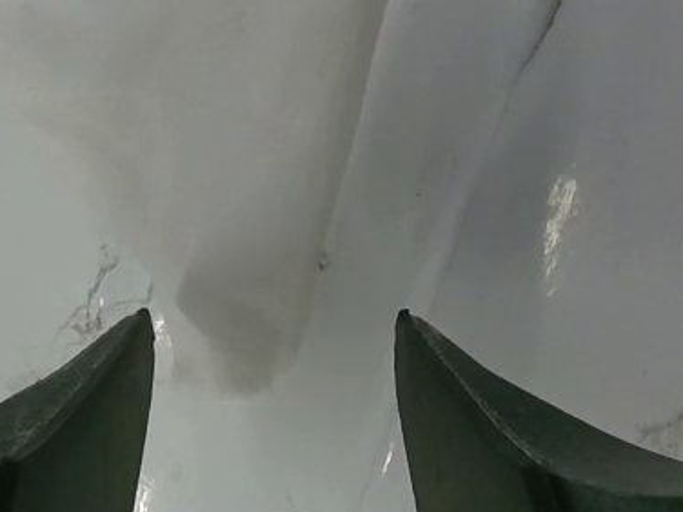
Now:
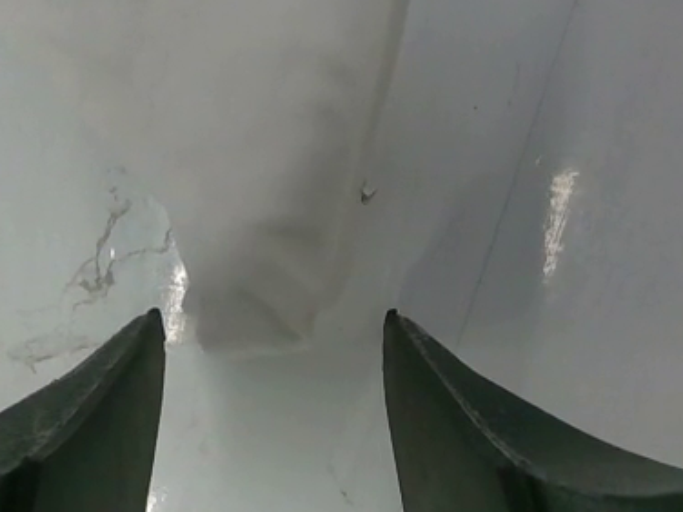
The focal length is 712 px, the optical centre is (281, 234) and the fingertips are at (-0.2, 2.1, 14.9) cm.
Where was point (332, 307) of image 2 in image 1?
[292, 360]
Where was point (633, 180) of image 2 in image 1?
[553, 261]
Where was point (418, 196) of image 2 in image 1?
[367, 268]
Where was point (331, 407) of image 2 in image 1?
[291, 445]
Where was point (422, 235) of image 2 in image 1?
[370, 300]
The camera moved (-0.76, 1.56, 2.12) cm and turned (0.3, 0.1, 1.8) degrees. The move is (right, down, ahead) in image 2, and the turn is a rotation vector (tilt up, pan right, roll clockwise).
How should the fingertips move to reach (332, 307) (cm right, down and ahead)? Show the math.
Match in image 1: (292, 360)
Lens distortion: small
Corrected for the turn = (292, 360) rotated by (-0.3, -0.1, -1.8) degrees = (295, 363)
Parallax in y = 363 - 307 = 56 px
Pixels from centre = 363 - 234 = 129 px
Depth = (focal length · move down - pixels from centre · move ahead) / parallax = (712 · 1.56 - 129 · 2.12) / 56 = (1110.72 - 273.48) / 56 = 837.24 / 56 = 15.0 cm
Right of the camera = (x - centre x) · depth / focal length = (332 - 281) · 15.0 / 712 = 1.1 cm
Down from the camera = (y - centre y) · depth / focal length = (307 - 234) · 15.0 / 712 = 1.5 cm
Offset = (right, down, depth) - fingertips = (1.1, 1.5, 15.0) - (-0.2, 2.1, 14.9) = (1.3, -0.6, 0.1) cm
If I closed now, would that point be between the fingertips? yes
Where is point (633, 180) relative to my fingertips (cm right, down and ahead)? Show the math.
Match in image 1: (553, 261)
Lens distortion: small
Corrected for the turn = (553, 261) rotated by (-0.3, -0.1, -1.8) degrees = (552, 256)
Parallax in x = 552 - 633 = -81 px
Pixels from centre = 552 - 281 = 271 px
Depth = (focal length · move right - pixels from centre · move ahead) / parallax = (712 · (-0.76) - 271 · 2.12) / (-81) = (-541.12 - 574.52) / (-81) = -1115.64 / (-81) = 13.8 cm
Right of the camera = (x - centre x) · depth / focal length = (633 - 281) · 13.8 / 712 = 6.8 cm
Down from the camera = (y - centre y) · depth / focal length = (180 - 234) · 13.8 / 712 = -1.0 cm
Offset = (right, down, depth) - fingertips = (6.8, -1.0, 13.8) - (-0.2, 2.1, 14.9) = (7.0, -3.1, -1.1) cm
If I closed now, would that point be between the fingertips? no
